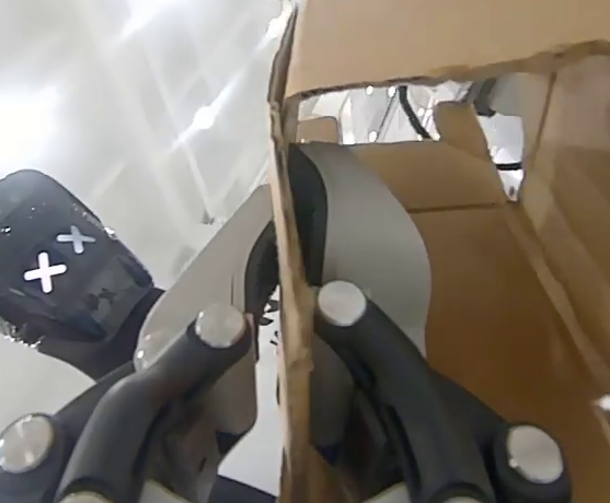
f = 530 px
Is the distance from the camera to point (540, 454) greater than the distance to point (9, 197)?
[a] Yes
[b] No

[b]

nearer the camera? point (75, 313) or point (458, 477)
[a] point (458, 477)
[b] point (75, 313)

[a]

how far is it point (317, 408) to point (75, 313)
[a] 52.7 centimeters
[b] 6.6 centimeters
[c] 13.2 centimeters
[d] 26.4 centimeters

[a]

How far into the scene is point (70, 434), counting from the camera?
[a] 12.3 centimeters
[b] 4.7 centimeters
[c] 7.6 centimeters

[c]

